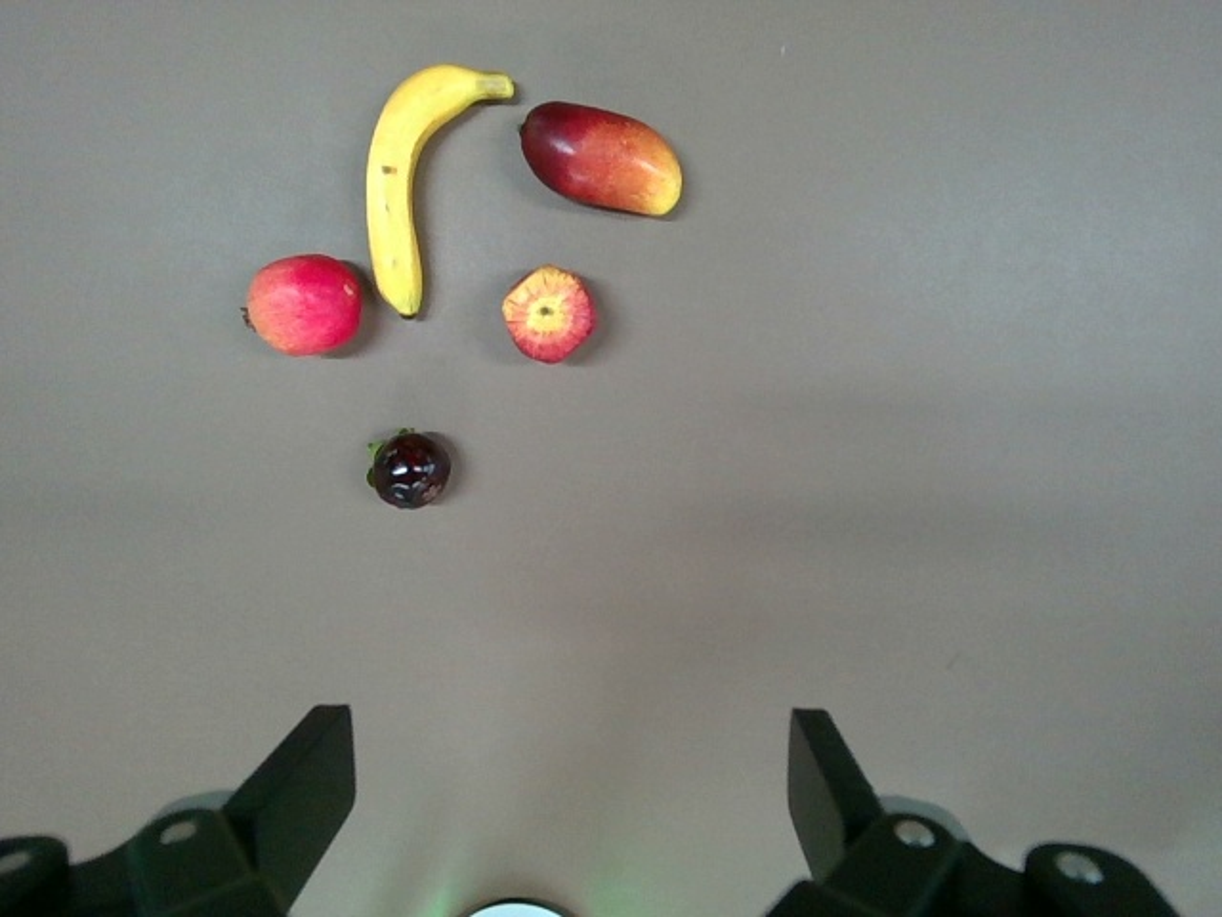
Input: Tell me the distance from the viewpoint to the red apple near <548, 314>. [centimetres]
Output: 53
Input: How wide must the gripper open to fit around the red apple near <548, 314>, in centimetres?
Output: 6
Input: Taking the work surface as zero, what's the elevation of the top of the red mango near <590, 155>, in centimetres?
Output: 6
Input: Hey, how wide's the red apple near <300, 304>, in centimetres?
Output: 8
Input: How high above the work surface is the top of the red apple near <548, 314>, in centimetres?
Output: 7
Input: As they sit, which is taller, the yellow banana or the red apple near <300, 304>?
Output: red apple
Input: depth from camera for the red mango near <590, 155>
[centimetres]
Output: 52
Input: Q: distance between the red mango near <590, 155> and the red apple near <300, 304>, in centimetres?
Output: 23
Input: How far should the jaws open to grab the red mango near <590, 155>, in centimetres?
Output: 6
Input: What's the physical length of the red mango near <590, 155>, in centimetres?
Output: 12
